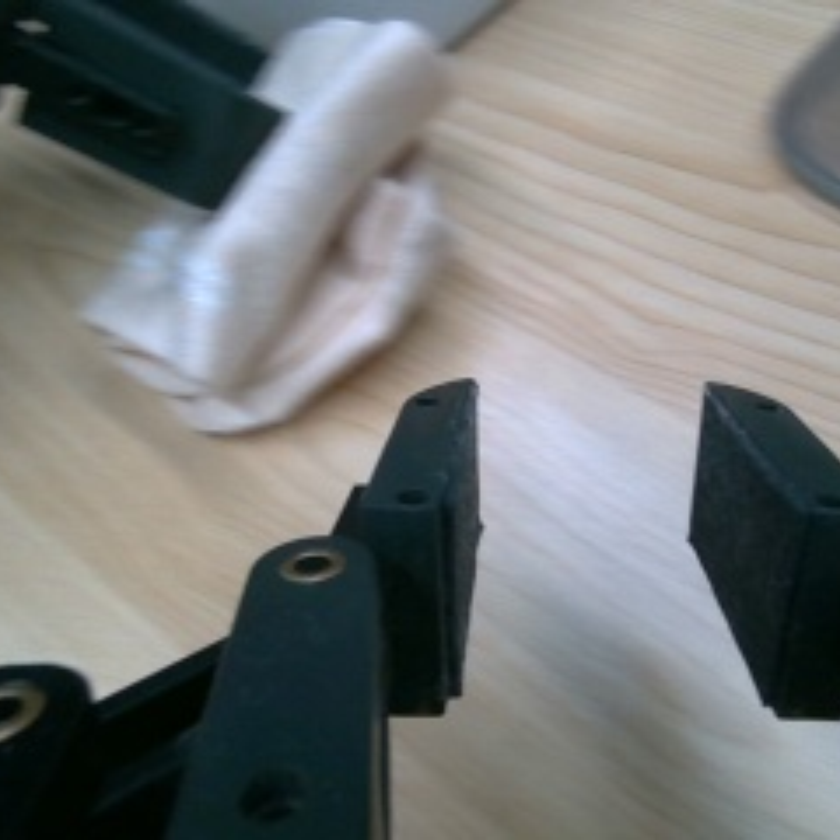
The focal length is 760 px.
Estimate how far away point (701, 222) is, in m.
0.19
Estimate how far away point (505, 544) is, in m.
0.14
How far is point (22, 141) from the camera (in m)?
0.22
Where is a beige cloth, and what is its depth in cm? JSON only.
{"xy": [264, 292], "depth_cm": 14.3}
